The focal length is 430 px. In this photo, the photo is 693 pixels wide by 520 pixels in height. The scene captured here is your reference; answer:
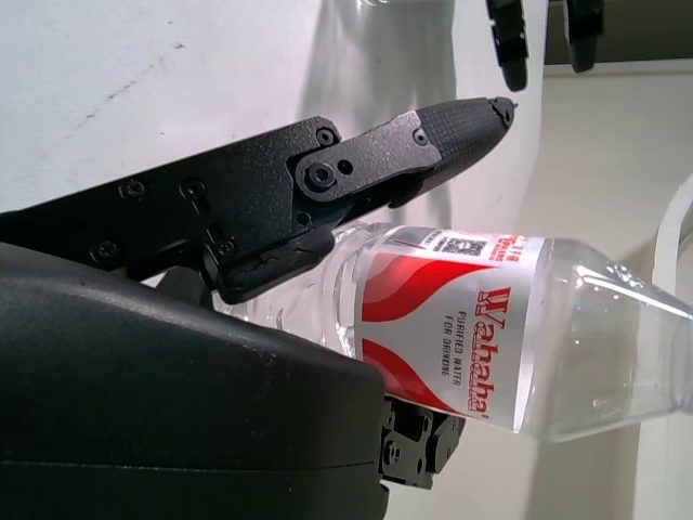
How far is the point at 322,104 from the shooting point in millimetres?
211

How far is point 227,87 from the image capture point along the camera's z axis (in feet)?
0.51

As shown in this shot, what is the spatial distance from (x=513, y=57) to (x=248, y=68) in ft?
0.93

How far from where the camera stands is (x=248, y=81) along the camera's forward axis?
6.52 inches

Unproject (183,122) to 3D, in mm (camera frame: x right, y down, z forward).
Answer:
(-58, -47, 143)

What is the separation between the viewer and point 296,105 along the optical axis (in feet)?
0.64

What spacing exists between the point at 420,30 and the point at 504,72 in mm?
117

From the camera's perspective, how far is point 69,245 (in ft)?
0.23

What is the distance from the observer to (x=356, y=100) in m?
0.24

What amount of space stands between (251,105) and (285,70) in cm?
2.6

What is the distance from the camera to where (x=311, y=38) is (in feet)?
0.64

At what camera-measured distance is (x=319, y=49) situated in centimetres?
20.1

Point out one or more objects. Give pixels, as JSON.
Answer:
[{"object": "bottle", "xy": [487, 326]}]

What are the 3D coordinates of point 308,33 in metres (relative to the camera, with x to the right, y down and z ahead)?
(-0.021, -0.103, 0.191)
